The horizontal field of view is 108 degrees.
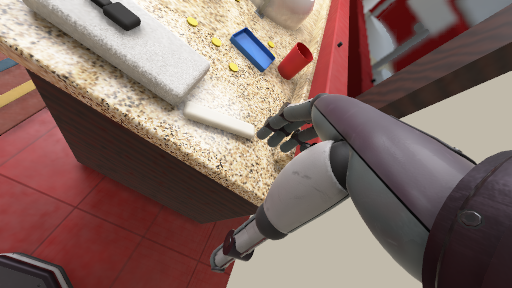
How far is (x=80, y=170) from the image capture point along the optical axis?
1.010 m

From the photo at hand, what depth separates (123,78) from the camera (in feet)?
1.470

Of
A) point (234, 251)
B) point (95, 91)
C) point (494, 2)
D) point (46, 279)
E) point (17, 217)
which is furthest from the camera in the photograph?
point (17, 217)

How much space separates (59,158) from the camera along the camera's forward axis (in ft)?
3.223

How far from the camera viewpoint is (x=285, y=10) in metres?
0.954

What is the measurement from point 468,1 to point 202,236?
157.8 centimetres

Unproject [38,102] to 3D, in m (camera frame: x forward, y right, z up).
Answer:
(1.013, -1.185, 0.226)

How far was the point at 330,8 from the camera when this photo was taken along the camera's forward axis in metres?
1.389

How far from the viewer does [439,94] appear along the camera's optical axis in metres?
0.486

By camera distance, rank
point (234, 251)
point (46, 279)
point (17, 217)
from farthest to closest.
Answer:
point (17, 217) → point (46, 279) → point (234, 251)

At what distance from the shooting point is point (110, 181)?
1063 mm

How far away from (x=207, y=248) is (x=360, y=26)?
1698 millimetres

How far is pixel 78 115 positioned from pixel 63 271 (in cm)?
71.5

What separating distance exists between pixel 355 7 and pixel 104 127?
72.09 inches

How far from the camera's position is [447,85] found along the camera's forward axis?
465 mm

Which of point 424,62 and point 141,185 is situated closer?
point 424,62

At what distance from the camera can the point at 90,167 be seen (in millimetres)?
1014

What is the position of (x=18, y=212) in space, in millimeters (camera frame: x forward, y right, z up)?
(839, -1072, -309)

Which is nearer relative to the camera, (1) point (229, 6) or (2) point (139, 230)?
(1) point (229, 6)

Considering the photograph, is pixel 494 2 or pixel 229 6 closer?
pixel 494 2

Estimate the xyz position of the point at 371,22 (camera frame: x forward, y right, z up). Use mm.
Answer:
(1048, 651, 685)

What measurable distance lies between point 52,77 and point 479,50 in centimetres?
93.3

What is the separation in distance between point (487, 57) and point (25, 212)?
1.695 m
